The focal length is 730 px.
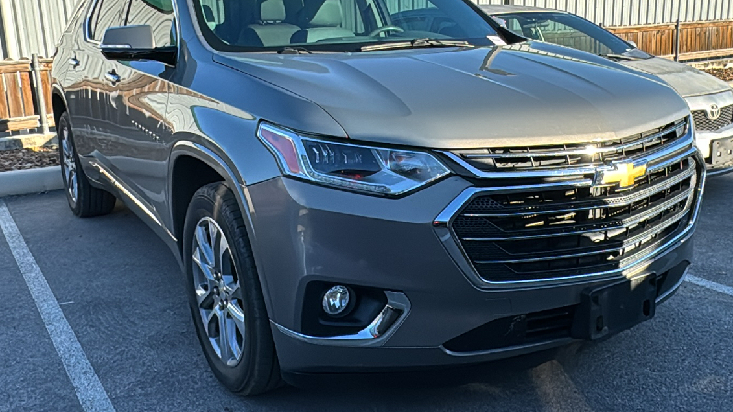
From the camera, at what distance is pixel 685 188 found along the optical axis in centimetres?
304

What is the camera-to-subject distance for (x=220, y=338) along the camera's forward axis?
10.3 ft

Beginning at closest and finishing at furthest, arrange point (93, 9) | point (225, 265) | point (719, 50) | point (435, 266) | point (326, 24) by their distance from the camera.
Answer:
point (435, 266), point (225, 265), point (326, 24), point (93, 9), point (719, 50)

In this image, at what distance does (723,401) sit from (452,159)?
5.21 ft

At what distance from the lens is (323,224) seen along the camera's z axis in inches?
94.6

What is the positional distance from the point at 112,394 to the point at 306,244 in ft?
4.46

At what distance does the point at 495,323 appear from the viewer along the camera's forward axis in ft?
8.32

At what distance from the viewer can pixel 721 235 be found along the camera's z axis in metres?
5.04

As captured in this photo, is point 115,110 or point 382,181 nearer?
point 382,181

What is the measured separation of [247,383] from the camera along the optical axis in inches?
116

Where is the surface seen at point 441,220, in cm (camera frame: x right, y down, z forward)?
(24, 5, 235)

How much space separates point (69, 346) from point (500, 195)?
2.41 meters

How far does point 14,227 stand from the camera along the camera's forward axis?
591 cm

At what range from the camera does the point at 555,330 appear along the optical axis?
2628mm

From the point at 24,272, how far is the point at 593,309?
3.75 m

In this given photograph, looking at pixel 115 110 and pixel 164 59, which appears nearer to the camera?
pixel 164 59

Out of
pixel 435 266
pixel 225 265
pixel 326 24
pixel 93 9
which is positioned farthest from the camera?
pixel 93 9

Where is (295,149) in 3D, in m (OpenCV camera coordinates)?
(-0.24, -0.19, 2.50)

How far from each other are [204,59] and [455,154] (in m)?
1.36

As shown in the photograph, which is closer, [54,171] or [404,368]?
[404,368]

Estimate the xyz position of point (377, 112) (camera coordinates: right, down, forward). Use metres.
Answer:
(0.04, -0.32, 2.49)

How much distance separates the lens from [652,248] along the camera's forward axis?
284 cm

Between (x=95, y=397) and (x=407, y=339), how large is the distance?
59.7 inches
